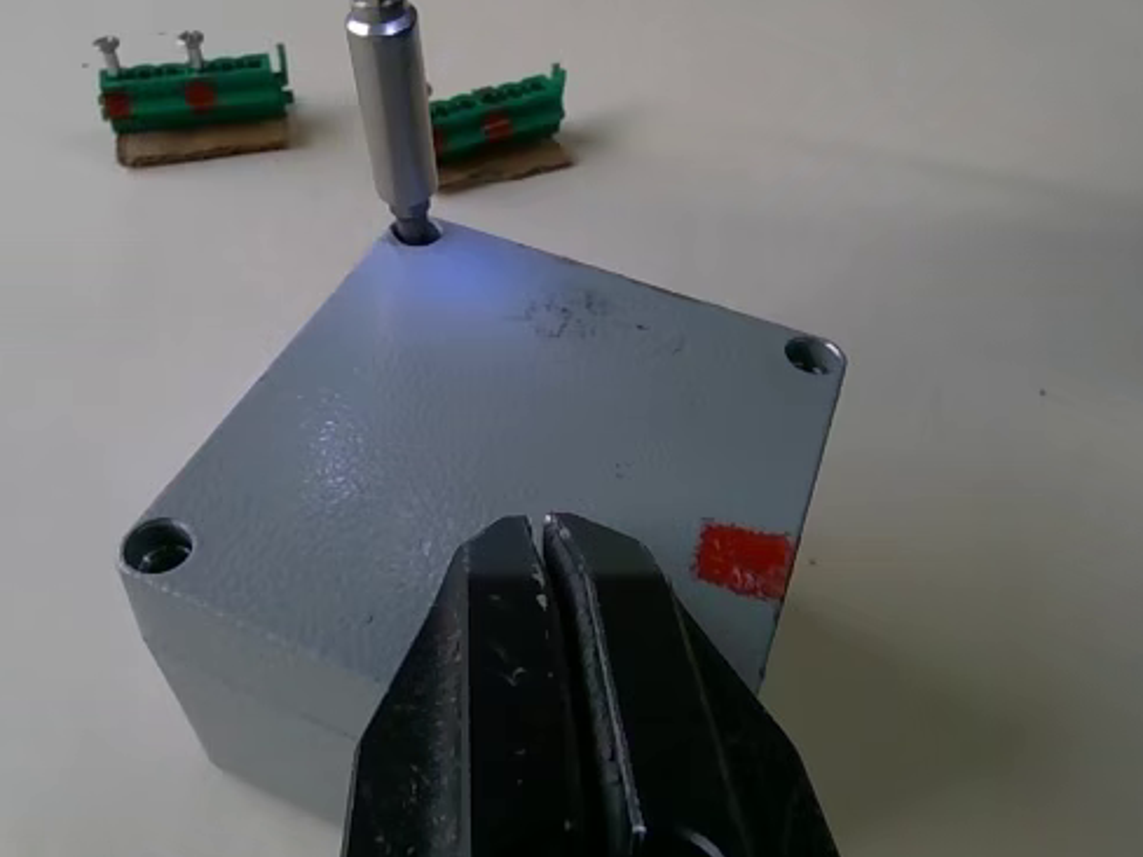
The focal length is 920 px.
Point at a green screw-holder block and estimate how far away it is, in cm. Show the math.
Pixel: (230, 92)
Endpoints: (102, 106), (286, 80)
Span in the image = √((286 − 102)² + (106 − 80)²) = 186 px
Real span ≈ 4.6 cm
Distance = focal length × real span / span in the image = 920 × 4.6 / 186 = 22.8 cm
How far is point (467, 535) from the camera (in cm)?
10.6
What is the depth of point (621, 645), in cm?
7.1
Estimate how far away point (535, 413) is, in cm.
11.7
